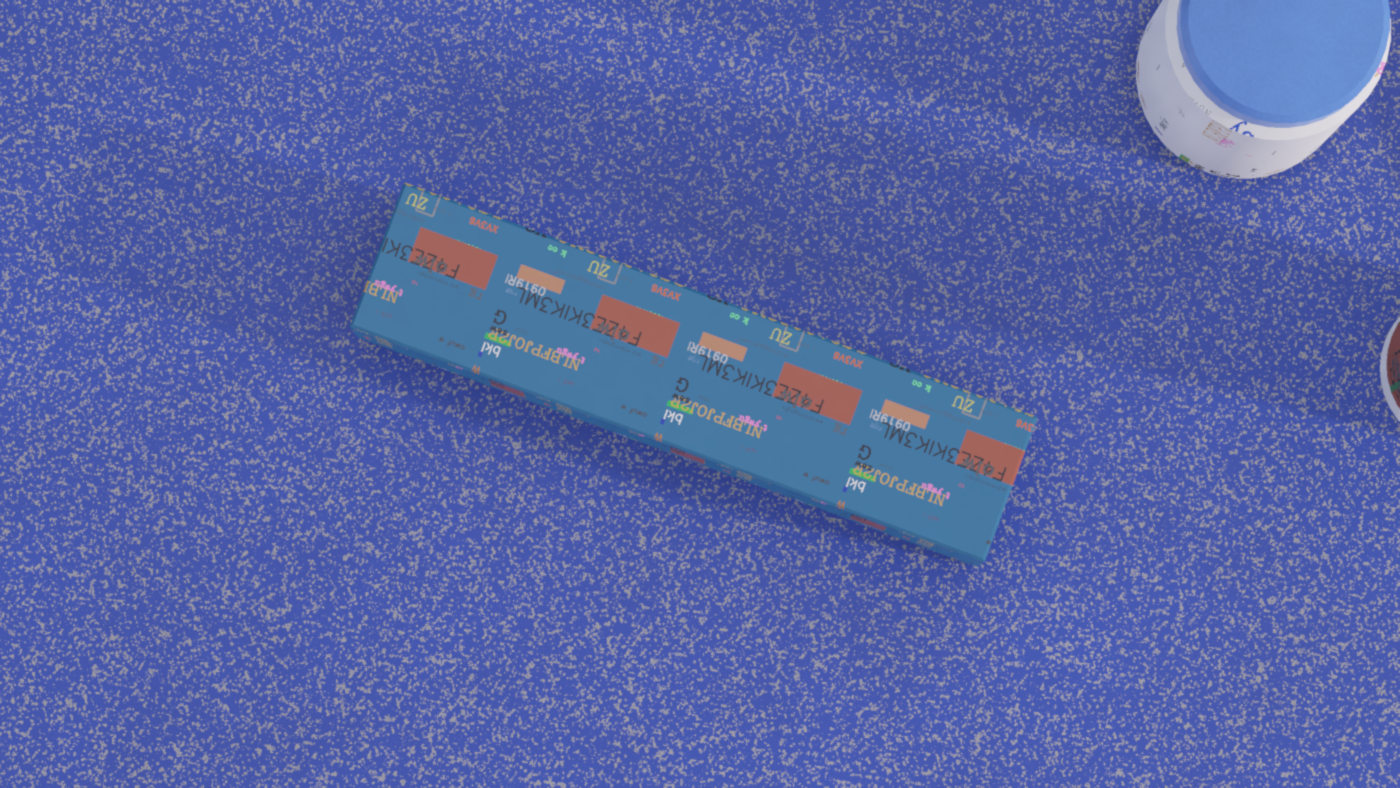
If I'm looking through this camera, how far away is the spot at (652, 354)?
[A] 1.56 meters
[B] 0.94 meters
[A] 1.56 meters
Work out how far the box near (692, 375) is from the camera's viewpoint.
[A] 1.56 meters
[B] 0.98 meters
[A] 1.56 meters
is the spot at (941, 513) closer than 0.7 meters to the camera
[A] Yes
[B] No
[B] No
